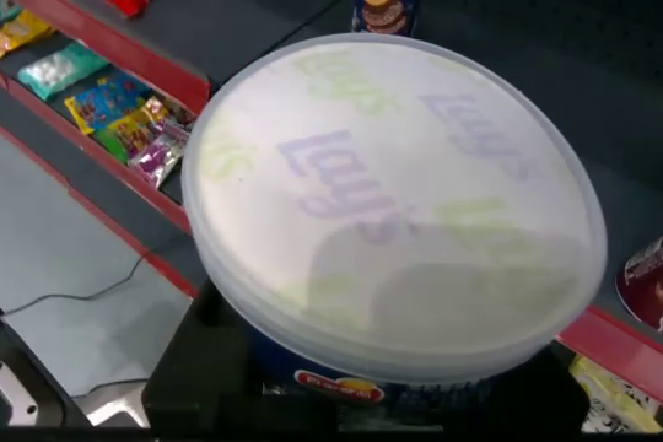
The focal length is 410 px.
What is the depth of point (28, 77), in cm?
96.7
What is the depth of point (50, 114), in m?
0.953
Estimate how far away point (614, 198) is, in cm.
35.4
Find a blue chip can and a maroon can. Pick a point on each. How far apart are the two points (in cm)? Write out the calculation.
Blue chip can: at (395, 22), depth ~ 39.1 cm
Maroon can: at (659, 276), depth ~ 25.4 cm
Offset in the image plane ~ 26.4 cm
Depth offset = 39.1 - 25.4 = 13.7 cm
Distance = sqrt(offset in the image plane**2 + depth offset**2) = sqrt(26.4**2 + 13.7**2) = 29.7 cm
